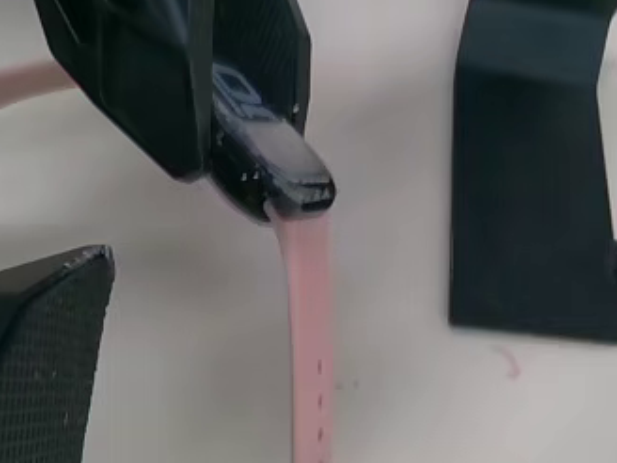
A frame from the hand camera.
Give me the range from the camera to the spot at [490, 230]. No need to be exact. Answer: It's 23 cm away.
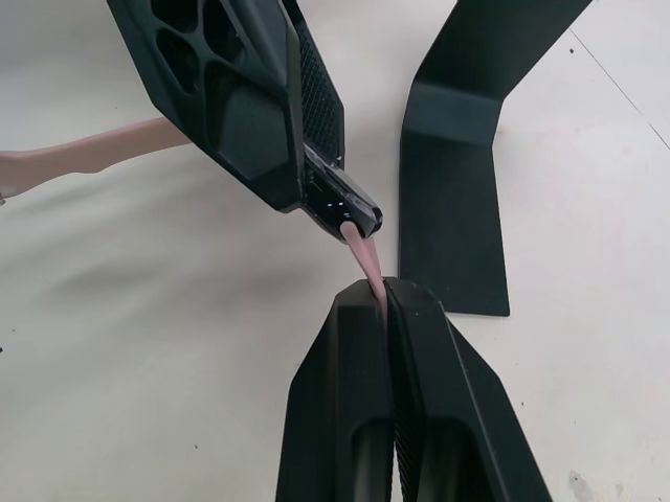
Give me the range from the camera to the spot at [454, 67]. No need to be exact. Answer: It's 21 cm away.
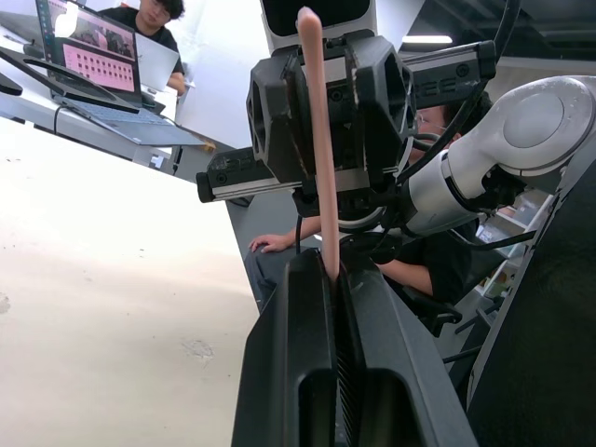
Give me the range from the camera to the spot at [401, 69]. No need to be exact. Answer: It's 9 cm away.
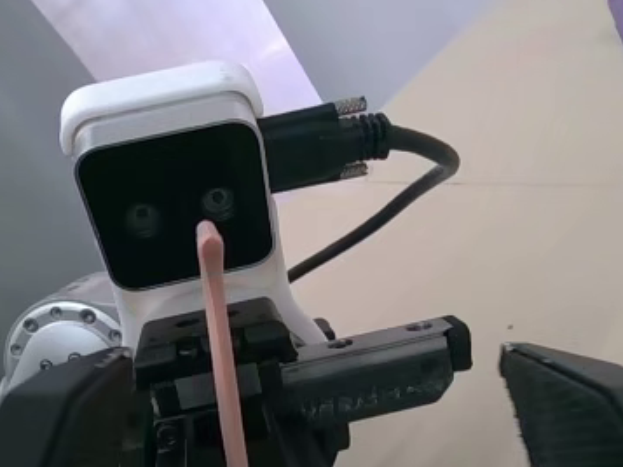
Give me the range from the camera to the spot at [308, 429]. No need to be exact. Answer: It's 15 cm away.
